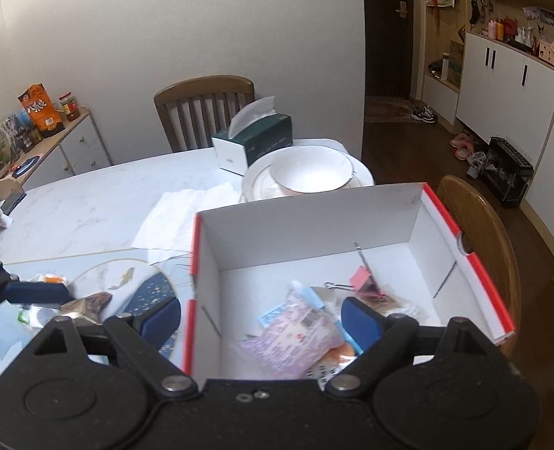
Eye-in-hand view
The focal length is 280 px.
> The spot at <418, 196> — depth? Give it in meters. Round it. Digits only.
0.33
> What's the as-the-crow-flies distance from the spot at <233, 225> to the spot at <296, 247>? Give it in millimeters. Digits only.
89
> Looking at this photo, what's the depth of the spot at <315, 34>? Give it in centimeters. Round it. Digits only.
99
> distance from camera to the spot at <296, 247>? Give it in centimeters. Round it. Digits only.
37
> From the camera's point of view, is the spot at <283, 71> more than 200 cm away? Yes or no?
No.
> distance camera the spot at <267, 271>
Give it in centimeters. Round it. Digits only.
38
